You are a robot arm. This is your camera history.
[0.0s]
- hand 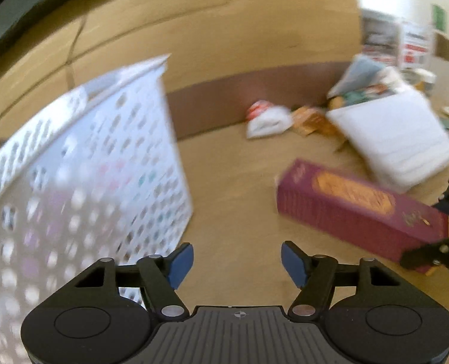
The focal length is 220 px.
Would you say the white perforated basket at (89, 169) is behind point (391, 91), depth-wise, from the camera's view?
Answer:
No
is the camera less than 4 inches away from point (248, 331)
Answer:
Yes
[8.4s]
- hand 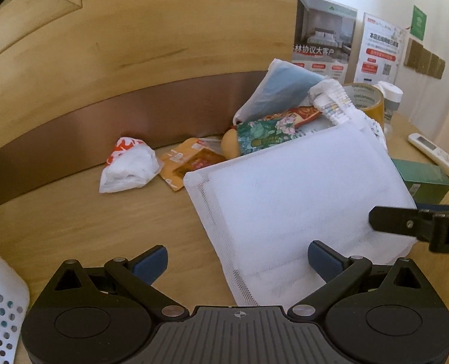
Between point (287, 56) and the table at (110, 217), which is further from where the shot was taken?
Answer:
point (287, 56)
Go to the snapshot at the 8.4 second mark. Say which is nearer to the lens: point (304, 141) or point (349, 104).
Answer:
point (304, 141)
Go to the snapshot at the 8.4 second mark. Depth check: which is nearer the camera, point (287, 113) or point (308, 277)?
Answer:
point (308, 277)
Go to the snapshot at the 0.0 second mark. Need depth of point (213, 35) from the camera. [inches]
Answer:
10.4
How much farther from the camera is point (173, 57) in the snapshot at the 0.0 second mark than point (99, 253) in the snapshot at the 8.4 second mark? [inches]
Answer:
3.5
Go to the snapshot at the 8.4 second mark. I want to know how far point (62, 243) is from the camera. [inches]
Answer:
7.4
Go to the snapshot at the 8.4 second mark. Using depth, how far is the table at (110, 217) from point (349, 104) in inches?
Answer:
11.4
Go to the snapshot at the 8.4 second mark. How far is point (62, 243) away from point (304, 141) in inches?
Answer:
10.4
